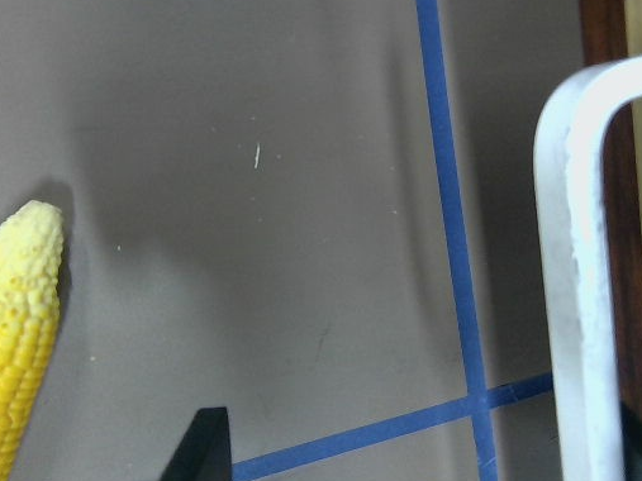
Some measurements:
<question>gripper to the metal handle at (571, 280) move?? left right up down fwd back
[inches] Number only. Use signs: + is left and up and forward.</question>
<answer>(-1.3, 1.8, -1.2)</answer>
